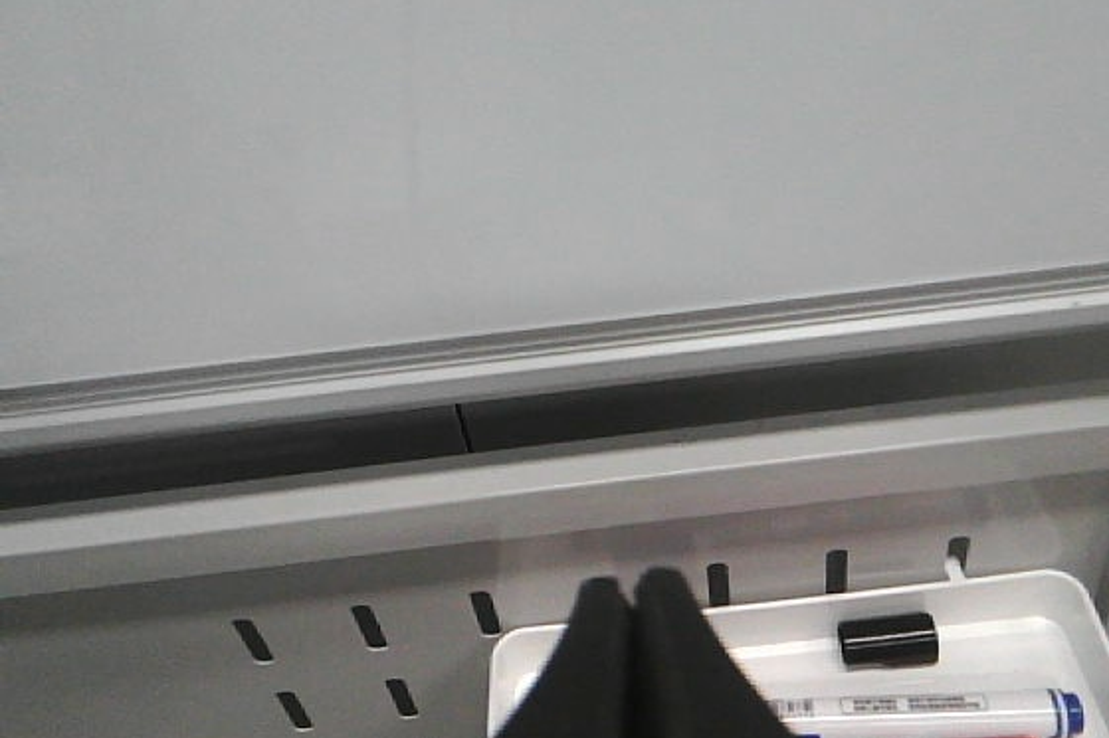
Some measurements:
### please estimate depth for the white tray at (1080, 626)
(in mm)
That's 370 millimetres.

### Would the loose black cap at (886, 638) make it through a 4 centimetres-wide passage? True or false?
True

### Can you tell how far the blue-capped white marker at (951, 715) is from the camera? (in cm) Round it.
Somewhere near 35 centimetres.

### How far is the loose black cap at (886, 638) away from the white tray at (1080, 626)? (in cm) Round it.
They're about 7 centimetres apart.

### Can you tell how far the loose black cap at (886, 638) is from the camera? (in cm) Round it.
Looks like 37 centimetres.

